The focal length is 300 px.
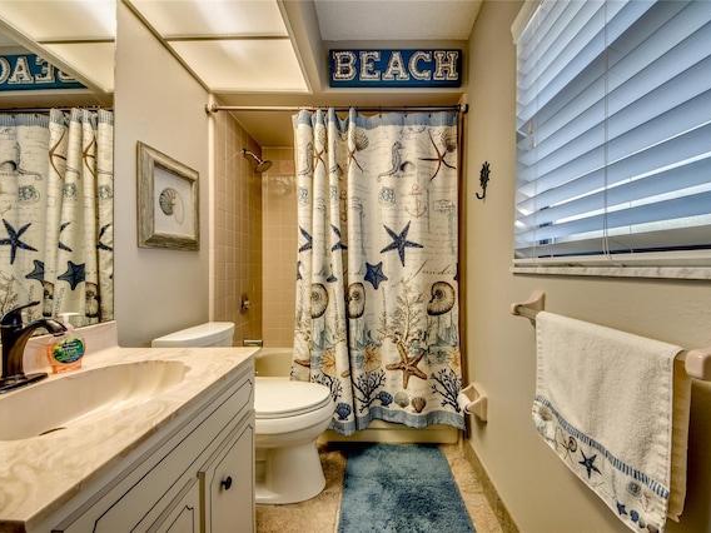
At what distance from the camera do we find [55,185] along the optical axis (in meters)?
0.87

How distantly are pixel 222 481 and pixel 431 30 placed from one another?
2162 millimetres

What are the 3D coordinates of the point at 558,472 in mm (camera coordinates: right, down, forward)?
(586, 590, 822)

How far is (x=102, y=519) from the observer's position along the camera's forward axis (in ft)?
1.52

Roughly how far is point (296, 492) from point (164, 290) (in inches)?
43.7

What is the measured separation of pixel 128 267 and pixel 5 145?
55cm

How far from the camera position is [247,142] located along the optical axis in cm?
229

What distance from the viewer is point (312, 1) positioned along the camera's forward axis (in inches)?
56.5

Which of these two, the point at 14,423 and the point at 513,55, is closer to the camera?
the point at 14,423

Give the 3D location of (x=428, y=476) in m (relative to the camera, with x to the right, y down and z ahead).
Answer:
(0.38, 1.06, 1.48)

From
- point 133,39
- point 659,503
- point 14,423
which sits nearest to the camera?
point 659,503

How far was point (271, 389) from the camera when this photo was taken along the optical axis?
149cm

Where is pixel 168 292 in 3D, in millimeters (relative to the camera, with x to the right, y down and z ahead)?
(-883, 122, 1453)

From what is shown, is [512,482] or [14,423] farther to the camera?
[512,482]

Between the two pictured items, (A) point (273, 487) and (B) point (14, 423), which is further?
(A) point (273, 487)

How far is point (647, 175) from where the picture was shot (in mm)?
544

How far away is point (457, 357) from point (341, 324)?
69cm

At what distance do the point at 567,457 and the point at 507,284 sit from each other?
63 cm

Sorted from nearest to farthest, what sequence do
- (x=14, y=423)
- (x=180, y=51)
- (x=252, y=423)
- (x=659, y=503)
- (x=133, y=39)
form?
(x=659, y=503) < (x=14, y=423) < (x=252, y=423) < (x=133, y=39) < (x=180, y=51)

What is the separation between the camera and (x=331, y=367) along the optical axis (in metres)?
1.68

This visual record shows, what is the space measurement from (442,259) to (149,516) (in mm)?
1520

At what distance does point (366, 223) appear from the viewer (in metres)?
1.73

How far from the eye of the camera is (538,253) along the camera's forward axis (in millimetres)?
927
